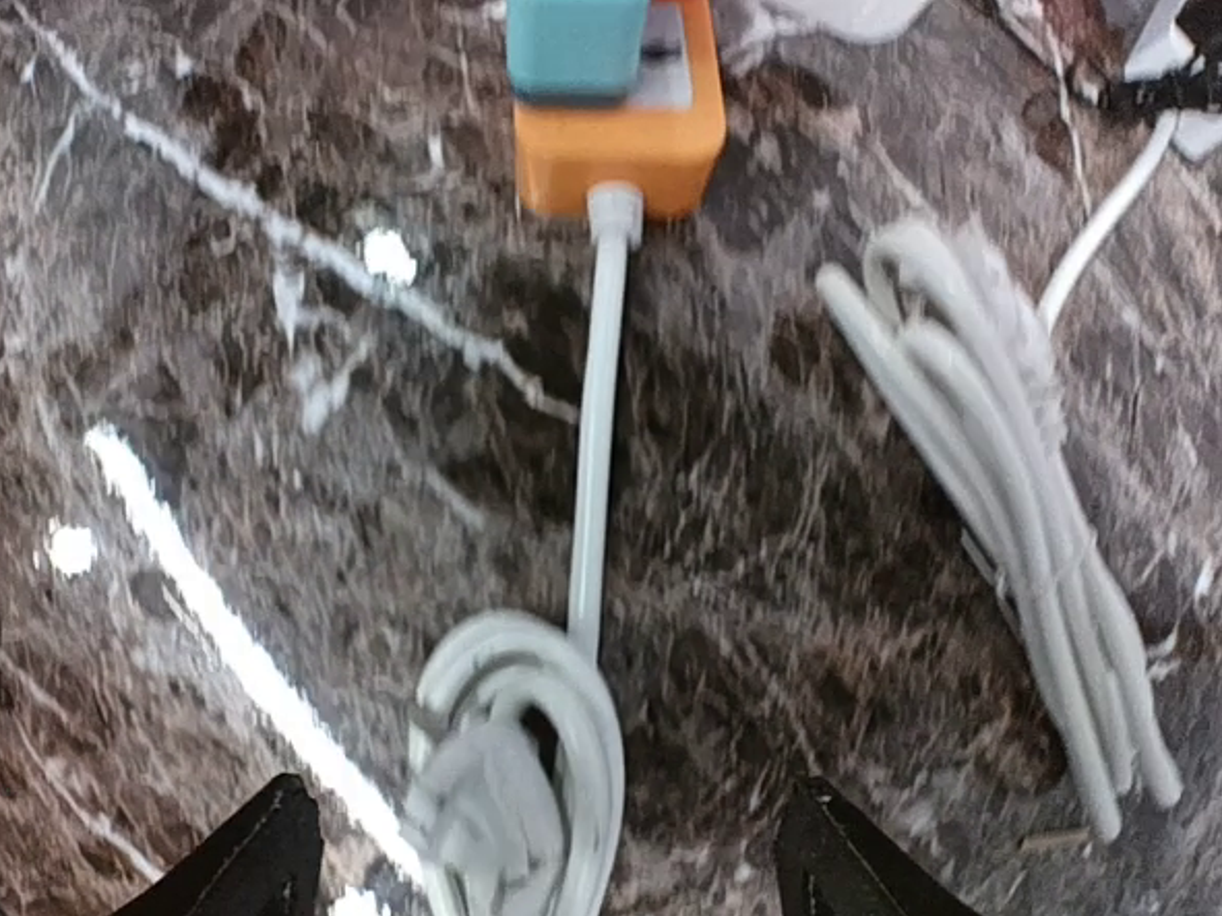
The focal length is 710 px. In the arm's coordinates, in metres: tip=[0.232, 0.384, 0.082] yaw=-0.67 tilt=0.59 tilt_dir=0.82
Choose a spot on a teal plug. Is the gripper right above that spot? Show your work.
Teal plug: pixel (575, 11)
Where the gripper would land: (538, 729)
Gap right in the image: about 0.004 m
Gap up in the image: about 0.132 m
Image right, in the arm's axes = (cos(yaw), sin(yaw)) = (cos(-0.67), sin(-0.67)) = (0.784, -0.621)
Image up, in the arm's axes = (-sin(yaw), cos(yaw)) = (0.621, 0.784)
Move = gap right * image right + gap up * image up = 0.004 * (0.784, -0.621) + 0.132 * (0.621, 0.784) = (0.085, 0.101) m
Goal = tip + move = (0.232, 0.384) + (0.085, 0.101) = (0.317, 0.485) m
Distance to move = sqrt(0.085^2 + 0.101^2) = 0.132 m
Lined up (within 0.02 m)? 0.132 >= 0.02, so no
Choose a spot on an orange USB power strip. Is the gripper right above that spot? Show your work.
Orange USB power strip: pixel (658, 141)
Where the gripper would land: (538, 729)
Gap right in the image: about 0.026 m
Gap up in the image: about 0.129 m
Image right, in the arm's axes = (cos(yaw), sin(yaw)) = (cos(-0.67), sin(-0.67)) = (0.784, -0.621)
Image up, in the arm's axes = (-sin(yaw), cos(yaw)) = (0.621, 0.784)
Move = gap right * image right + gap up * image up = 0.026 * (0.784, -0.621) + 0.129 * (0.621, 0.784) = (0.100, 0.085) m
Goal = tip + move = (0.232, 0.384) + (0.100, 0.085) = (0.332, 0.469) m
Distance to move = sqrt(0.100^2 + 0.085^2) = 0.131 m
Lined up (within 0.02 m)? 0.131 >= 0.02, so no
